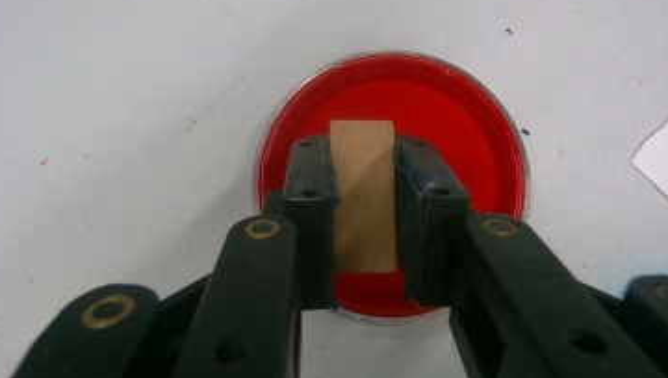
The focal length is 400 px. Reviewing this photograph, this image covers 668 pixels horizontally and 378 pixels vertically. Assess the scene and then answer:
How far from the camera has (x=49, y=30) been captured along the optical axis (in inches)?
5.72

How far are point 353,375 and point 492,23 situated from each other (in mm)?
122

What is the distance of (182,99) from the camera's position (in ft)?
0.454

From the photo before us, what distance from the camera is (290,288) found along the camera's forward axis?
62mm

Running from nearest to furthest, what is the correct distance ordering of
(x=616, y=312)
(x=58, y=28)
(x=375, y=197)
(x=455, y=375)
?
(x=616, y=312), (x=375, y=197), (x=455, y=375), (x=58, y=28)

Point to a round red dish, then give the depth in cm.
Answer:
(464, 130), 11.6 cm

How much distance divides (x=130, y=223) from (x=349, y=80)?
8.7cm

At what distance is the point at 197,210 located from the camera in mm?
134

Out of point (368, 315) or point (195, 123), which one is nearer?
point (368, 315)

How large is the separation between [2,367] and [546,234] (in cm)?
18.3

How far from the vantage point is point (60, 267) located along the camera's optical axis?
136 millimetres

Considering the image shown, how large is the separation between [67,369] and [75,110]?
0.390ft

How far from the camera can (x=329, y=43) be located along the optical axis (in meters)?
0.136

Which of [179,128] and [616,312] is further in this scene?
[179,128]

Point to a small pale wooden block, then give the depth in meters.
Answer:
(364, 195), 0.101 meters

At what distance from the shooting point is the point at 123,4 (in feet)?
0.471

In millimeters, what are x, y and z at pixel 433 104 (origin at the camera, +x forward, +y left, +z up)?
(118, -29, 25)

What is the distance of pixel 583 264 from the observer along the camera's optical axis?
122 mm

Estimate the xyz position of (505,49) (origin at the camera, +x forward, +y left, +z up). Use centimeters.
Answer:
(13.0, -5.6, 4.5)
